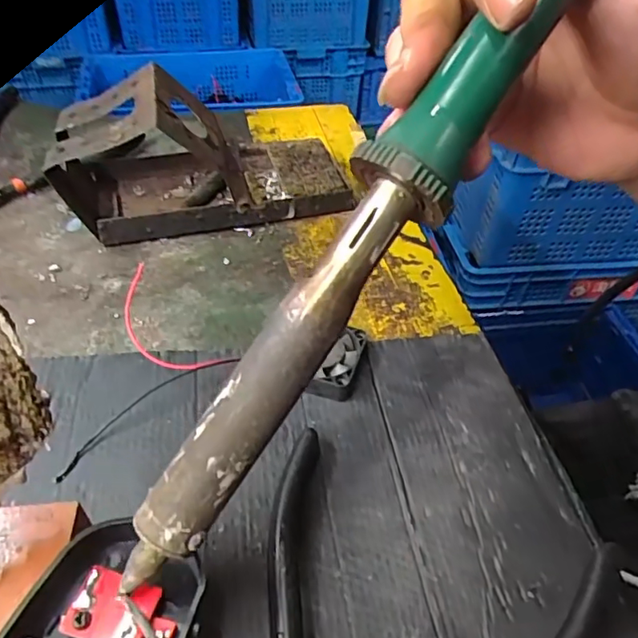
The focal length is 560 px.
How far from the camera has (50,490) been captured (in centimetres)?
21.9

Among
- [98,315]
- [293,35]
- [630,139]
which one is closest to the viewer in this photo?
[630,139]

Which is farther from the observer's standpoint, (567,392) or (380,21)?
(380,21)

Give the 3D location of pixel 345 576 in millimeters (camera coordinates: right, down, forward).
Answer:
(10, 94, 203)

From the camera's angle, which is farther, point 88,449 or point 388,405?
point 388,405

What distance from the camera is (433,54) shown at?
163mm

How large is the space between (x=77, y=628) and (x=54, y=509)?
0.156 ft

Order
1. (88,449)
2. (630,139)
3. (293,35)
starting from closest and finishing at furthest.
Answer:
(630,139) → (88,449) → (293,35)

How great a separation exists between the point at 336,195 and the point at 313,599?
0.244 meters

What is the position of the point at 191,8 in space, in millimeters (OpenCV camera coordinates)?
(-369, -901, 1618)

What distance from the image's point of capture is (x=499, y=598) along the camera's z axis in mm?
199

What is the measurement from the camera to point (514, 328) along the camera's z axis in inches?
40.38

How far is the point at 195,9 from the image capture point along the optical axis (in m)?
1.623

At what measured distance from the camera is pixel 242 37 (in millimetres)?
1683

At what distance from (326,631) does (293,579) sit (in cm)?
2.0

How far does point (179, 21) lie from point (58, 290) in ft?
5.231

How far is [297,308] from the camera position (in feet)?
0.510

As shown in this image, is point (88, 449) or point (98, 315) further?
point (98, 315)

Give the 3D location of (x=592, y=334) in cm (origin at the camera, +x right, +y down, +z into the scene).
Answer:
(51.6, 2.9, 105.1)

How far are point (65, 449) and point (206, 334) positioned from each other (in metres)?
0.088

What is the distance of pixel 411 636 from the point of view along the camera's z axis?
18.9 cm

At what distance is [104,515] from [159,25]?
171.8 cm

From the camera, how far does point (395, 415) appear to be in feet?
0.823
